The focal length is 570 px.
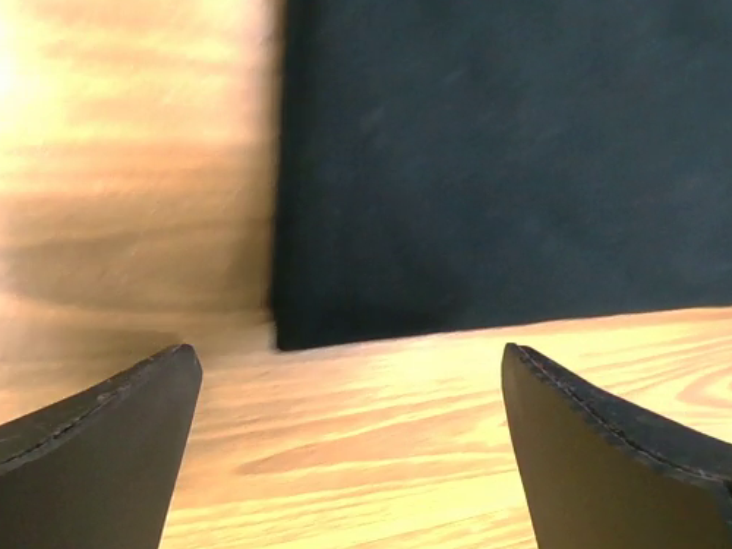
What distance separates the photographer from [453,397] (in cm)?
19.4

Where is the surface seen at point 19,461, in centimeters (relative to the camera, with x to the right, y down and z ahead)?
(-4.6, 2.5, 7.6)

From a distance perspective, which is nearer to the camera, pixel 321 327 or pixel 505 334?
pixel 321 327

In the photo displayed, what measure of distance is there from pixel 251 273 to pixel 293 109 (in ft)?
0.14

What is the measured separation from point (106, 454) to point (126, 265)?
0.177 feet

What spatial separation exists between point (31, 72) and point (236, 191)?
48mm

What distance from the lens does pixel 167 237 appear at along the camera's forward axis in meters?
0.14

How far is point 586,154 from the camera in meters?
0.17

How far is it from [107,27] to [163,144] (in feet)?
0.08

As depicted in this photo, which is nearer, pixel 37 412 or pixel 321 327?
pixel 37 412

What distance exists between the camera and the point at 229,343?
0.16 metres

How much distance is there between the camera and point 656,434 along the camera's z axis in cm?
8.5

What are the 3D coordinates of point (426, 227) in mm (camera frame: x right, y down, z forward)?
(17, -13, 162)

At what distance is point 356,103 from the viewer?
142mm

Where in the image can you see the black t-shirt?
[558, 126]

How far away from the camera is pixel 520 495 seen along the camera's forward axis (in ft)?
0.75

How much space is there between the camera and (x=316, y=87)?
136 millimetres

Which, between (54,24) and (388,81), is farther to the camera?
(388,81)
